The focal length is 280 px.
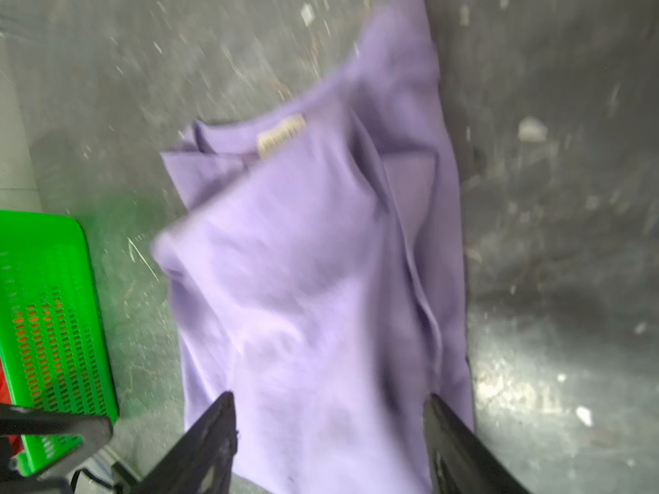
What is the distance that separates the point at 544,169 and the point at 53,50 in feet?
1.746

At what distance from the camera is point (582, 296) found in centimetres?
10.2

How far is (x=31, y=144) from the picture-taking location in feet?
1.520

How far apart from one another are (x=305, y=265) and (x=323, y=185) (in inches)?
1.43

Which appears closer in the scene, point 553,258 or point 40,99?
point 553,258

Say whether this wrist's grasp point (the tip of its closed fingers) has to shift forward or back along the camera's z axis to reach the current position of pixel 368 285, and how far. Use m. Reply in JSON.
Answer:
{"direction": "forward", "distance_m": 0.026}

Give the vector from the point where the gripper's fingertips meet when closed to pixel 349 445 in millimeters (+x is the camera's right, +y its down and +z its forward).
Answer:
(11, 38, 38)

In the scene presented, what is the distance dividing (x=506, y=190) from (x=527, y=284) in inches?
1.42

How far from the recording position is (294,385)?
0.470 feet

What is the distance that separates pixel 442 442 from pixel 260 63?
195mm

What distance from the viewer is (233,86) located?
0.184 metres

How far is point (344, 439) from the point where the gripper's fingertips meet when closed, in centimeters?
5.4

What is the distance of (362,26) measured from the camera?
0.430 ft

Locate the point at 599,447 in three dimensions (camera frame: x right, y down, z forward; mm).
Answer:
(103, 72, 106)

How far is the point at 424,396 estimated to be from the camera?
0.127 m

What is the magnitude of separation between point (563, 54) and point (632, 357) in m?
0.102

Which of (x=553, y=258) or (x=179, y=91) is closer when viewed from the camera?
(x=553, y=258)

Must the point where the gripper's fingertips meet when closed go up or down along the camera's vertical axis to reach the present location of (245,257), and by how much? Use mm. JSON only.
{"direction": "up", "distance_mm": 46}

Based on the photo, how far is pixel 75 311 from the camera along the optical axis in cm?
37.0

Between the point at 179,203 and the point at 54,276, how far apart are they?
254 millimetres

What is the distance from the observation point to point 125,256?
0.321m

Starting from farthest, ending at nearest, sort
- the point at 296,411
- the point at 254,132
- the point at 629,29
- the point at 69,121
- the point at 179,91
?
1. the point at 69,121
2. the point at 179,91
3. the point at 254,132
4. the point at 296,411
5. the point at 629,29

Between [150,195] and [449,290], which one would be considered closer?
[449,290]

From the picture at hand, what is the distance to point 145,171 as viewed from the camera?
0.869 feet

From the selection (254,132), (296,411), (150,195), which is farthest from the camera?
(150,195)

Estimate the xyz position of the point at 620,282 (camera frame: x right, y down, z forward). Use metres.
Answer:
(0.101, 0.012, 0.096)

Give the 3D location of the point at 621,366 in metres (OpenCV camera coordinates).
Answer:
(0.105, 0.040, 0.099)
